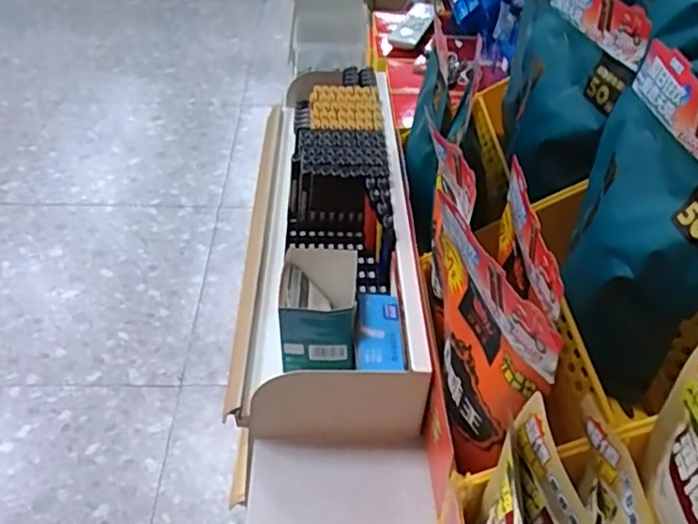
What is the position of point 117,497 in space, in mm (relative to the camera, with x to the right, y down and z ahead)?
(-500, 508, 1360)

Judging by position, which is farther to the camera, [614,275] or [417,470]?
[417,470]

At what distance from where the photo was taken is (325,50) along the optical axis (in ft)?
4.845

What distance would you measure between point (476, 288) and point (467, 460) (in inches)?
5.22

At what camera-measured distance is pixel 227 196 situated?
2348 mm

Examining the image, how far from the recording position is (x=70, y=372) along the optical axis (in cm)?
166.2

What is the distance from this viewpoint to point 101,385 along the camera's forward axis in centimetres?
159.3

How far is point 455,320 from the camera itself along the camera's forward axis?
18.50 inches

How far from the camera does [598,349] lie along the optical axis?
493 mm

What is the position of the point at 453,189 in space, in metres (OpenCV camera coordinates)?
(0.084, -0.059, 0.506)

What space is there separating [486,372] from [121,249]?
6.011 feet

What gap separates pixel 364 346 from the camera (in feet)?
1.836

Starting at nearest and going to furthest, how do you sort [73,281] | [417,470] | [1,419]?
[417,470] → [1,419] → [73,281]

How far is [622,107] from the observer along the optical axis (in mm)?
501

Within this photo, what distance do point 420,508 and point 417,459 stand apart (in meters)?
0.052

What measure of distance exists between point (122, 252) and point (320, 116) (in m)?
1.406

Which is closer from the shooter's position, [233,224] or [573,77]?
[573,77]

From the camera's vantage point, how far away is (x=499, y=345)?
40.9 cm

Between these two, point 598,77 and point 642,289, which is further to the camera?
point 598,77

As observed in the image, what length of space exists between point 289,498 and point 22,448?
3.912ft

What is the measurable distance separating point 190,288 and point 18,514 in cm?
72.9

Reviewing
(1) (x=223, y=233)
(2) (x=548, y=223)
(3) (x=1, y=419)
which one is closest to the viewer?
(2) (x=548, y=223)

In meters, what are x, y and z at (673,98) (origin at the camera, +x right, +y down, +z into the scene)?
(0.231, -0.116, 0.448)
